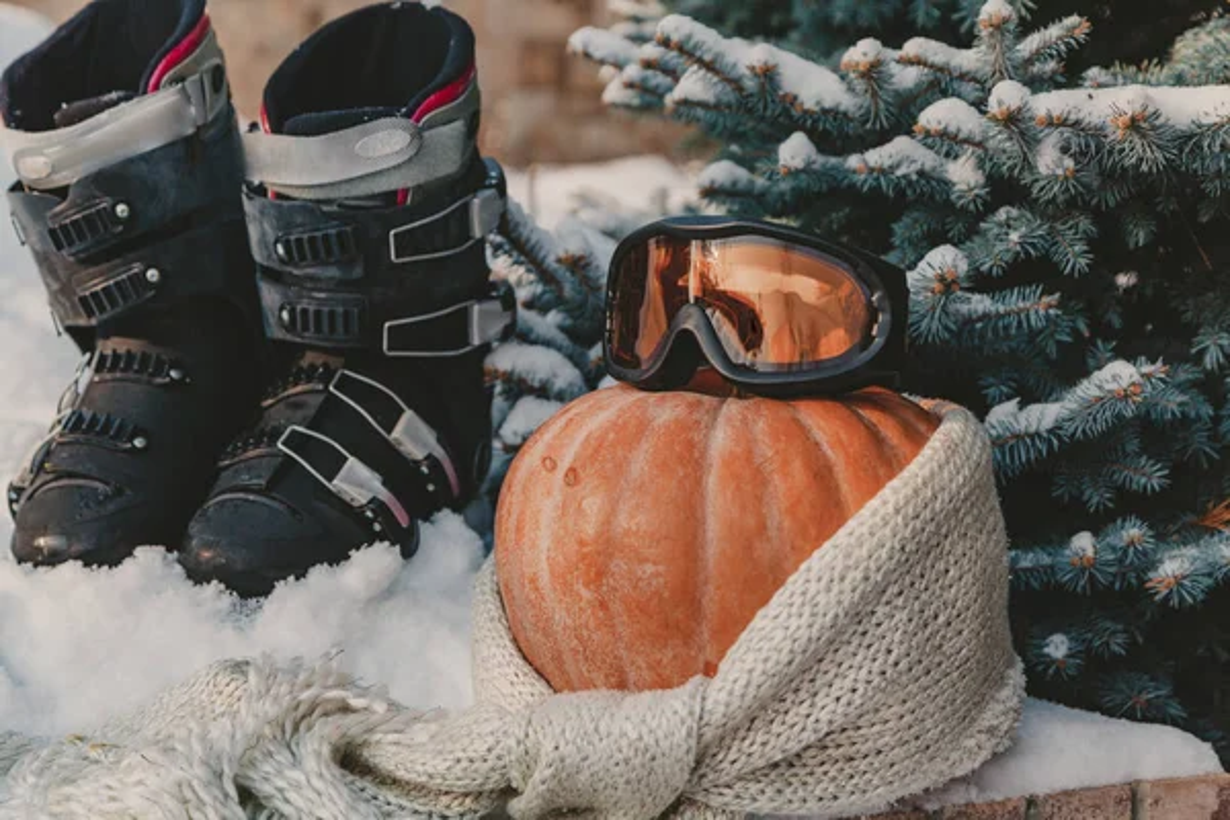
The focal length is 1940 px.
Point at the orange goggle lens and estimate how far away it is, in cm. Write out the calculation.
Location: (741, 302)
Opposite edges: (616, 294), (872, 310)
Size in pixels = sqrt((872 - 616)**2 + (310 - 294)**2) = 256 px
True size ~ 15.4 cm
Distance = focal length * true size / size in pixels = 1940 * 15.4 / 256 = 116.7 cm
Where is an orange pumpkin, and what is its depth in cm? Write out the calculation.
Location: (677, 521)
Opposite edges: (505, 607), (919, 406)
Size in pixels = sqrt((919 - 505)**2 + (607 - 406)**2) = 460 px
True size ~ 26.2 cm
Distance = focal length * true size / size in pixels = 1940 * 26.2 / 460 = 110.5 cm
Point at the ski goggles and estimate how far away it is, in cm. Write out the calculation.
Location: (753, 310)
Opposite edges: (607, 296), (905, 324)
Size in pixels = sqrt((905 - 607)**2 + (324 - 296)**2) = 299 px
True size ~ 17.9 cm
Distance = focal length * true size / size in pixels = 1940 * 17.9 / 299 = 116.1 cm
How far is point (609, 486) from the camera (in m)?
1.111
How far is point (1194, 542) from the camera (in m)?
1.334
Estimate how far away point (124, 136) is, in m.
1.364
